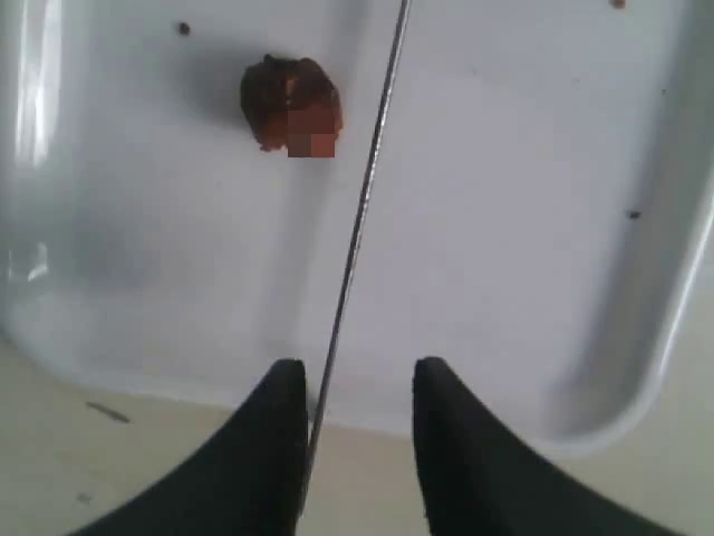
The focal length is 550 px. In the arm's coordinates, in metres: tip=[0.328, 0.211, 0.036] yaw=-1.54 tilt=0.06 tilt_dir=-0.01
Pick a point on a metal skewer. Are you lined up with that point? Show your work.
Metal skewer: pixel (391, 77)
Where the gripper would land: (357, 312)
Offset right in the image ≈ 0.007 m
Offset up in the image ≈ 0.068 m
Image right, in the arm's axes = (cos(yaw), sin(yaw)) = (cos(-1.54), sin(-1.54)) = (0.031, -1.000)
Image up, in the arm's axes = (-sin(yaw), cos(yaw)) = (1.000, 0.031)
Move = offset right × image right + offset up × image up = 0.007 × (0.031, -1.000) + 0.068 × (1.000, 0.031) = (0.068, -0.005) m
New position = tip + move = (0.328, 0.211) + (0.068, -0.005) = (0.396, 0.206) m
Length of the move = √(0.068² + (-0.005)²) = 0.068 m
Lined up (within 0.02 m)? 0.068 ≥ 0.02, so no
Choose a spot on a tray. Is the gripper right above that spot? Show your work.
Tray: pixel (539, 222)
Where the gripper would land: (357, 312)
Offset right in the image ≈ 0.052 m
Offset up in the image ≈ 0.029 m
Image right, in the arm's axes = (cos(yaw), sin(yaw)) = (cos(-1.54), sin(-1.54)) = (0.031, -1.000)
Image up, in the arm's axes = (-sin(yaw), cos(yaw)) = (1.000, 0.031)
Move = offset right × image right + offset up × image up = 0.052 × (0.031, -1.000) + 0.029 × (1.000, 0.031) = (0.031, -0.051) m
New position = tip + move = (0.328, 0.211) + (0.031, -0.051) = (0.359, 0.160) m
Length of the move = √(0.031² + (-0.051)²) = 0.060 m
Lined up (within 0.02 m)? 0.060 ≥ 0.02, so no
